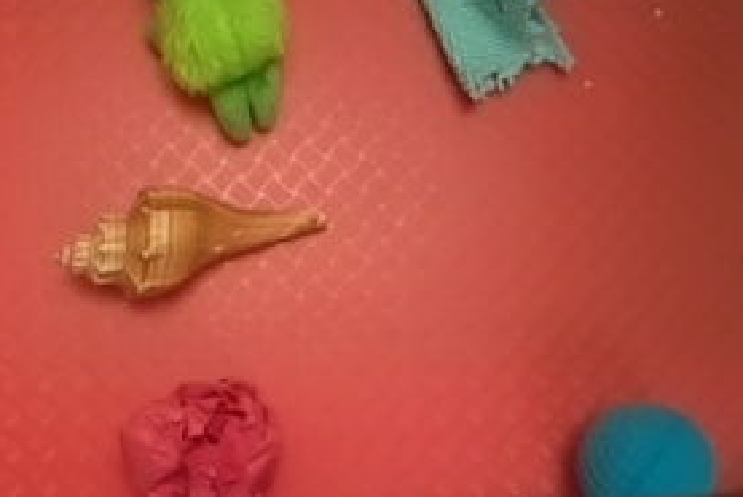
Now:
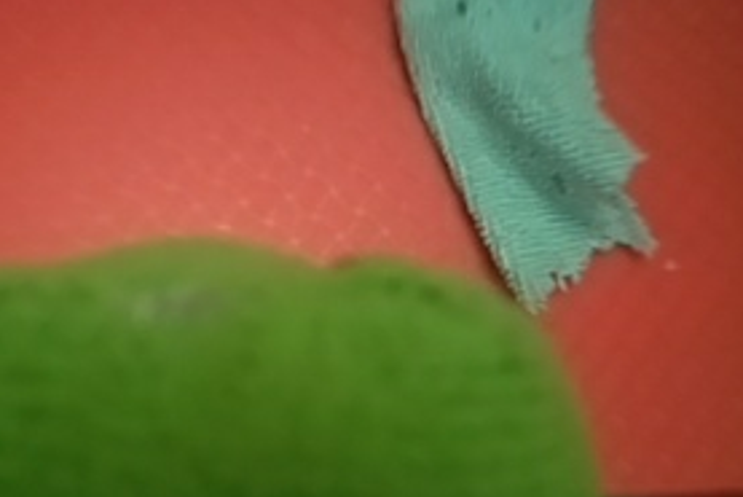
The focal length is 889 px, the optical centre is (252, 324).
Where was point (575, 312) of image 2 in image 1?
[509, 108]
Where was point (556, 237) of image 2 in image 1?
[497, 50]
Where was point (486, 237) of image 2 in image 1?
[446, 50]
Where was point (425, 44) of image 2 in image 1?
out of view
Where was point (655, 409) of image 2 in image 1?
[571, 191]
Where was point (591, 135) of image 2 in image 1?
out of view
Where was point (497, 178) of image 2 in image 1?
[457, 7]
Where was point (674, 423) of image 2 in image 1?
[586, 203]
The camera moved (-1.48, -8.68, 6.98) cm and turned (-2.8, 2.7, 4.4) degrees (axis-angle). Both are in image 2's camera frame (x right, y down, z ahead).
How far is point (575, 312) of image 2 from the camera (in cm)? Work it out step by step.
Same point in image 1: (509, 108)
Lens distortion: small
With the camera's turn undone = (509, 108) rotated by (2.8, -2.7, -4.4) degrees = (448, 47)
Parallax in y = 47 - 312 = -265 px
Pixels from centre = 47 - 324 = -277 px
Depth = (focal length * move down - pixels from centre * move ahead) / parallax = (889 * (-8.68) - (-277) * 6.98) / (-265) = (-7716.52 - (-1933.46)) / (-265) = -5783.06 / (-265) = 21.8 cm
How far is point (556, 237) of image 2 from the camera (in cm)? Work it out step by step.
Same point in image 1: (497, 50)
Lens distortion: small
With the camera's turn undone = (497, 50) rotated by (2.8, -2.7, -4.4) degrees = (433, -12)
Parallax in y = -12 - 237 = -249 px
Pixels from centre = -12 - 324 = -336 px
Depth = (focal length * move down - pixels from centre * move ahead) / parallax = (889 * (-8.68) - (-336) * 6.98) / (-249) = (-7716.52 - (-2345.28)) / (-249) = -5371.24 / (-249) = 21.6 cm
